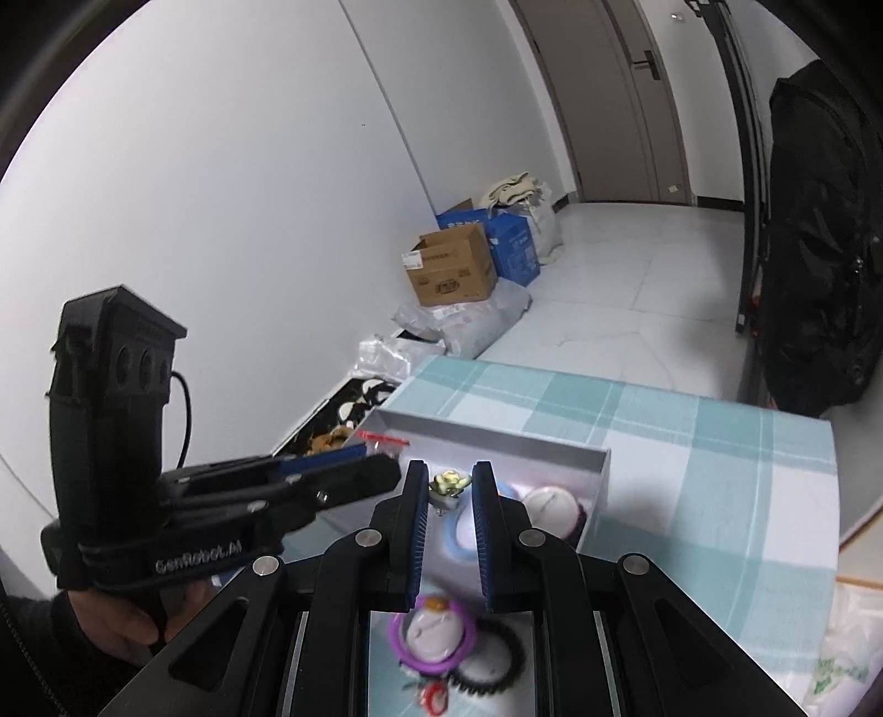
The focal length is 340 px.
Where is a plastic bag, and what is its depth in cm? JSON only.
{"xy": [470, 327], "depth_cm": 105.0}
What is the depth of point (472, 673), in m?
0.143
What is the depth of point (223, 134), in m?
0.583
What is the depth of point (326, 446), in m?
0.855
